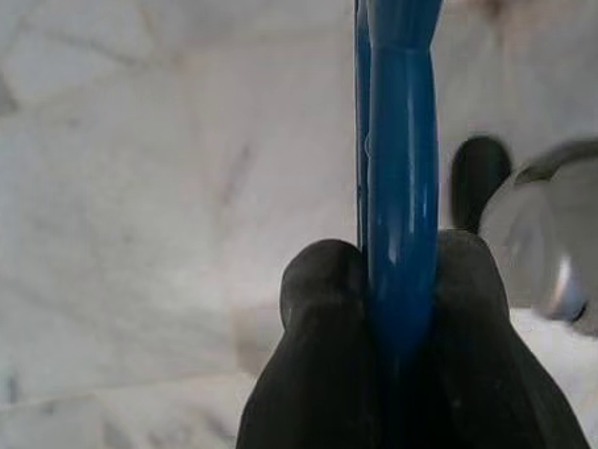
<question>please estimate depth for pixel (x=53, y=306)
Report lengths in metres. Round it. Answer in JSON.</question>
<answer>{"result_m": 0.72}</answer>
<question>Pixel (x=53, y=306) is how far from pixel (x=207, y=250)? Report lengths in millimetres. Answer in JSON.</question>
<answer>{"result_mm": 230}</answer>
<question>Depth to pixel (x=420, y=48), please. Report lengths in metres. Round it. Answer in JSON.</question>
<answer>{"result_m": 0.07}</answer>
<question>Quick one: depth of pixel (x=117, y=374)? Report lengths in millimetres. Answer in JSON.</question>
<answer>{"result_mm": 719}</answer>
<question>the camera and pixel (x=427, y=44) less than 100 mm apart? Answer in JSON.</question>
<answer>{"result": true}</answer>
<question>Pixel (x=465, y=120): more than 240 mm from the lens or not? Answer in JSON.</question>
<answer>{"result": true}</answer>
